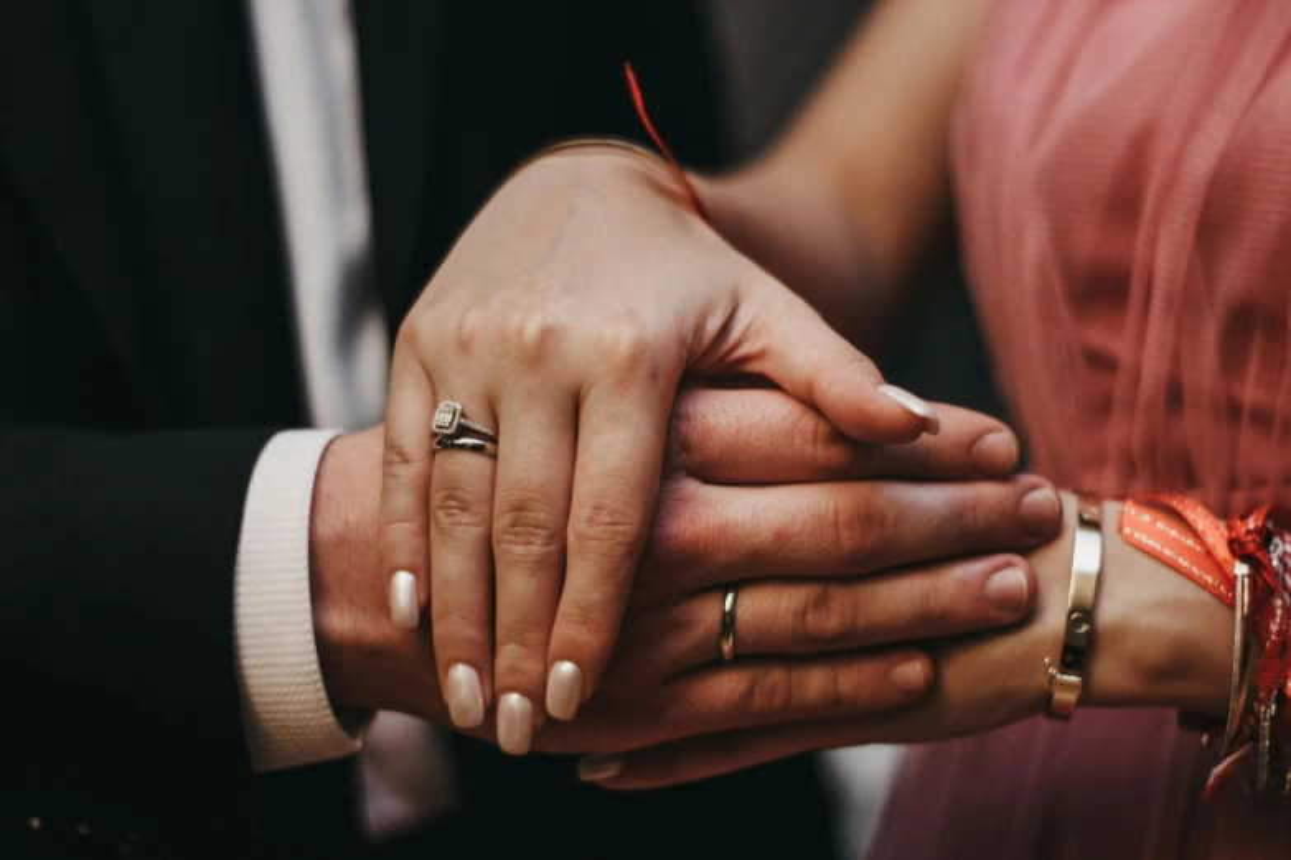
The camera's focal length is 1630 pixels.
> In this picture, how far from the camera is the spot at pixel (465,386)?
409 mm
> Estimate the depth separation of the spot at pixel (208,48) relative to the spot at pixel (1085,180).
104 mm
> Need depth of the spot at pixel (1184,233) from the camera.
431 mm
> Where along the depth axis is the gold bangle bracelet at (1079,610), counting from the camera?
419 mm
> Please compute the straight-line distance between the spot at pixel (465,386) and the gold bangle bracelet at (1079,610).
167 mm
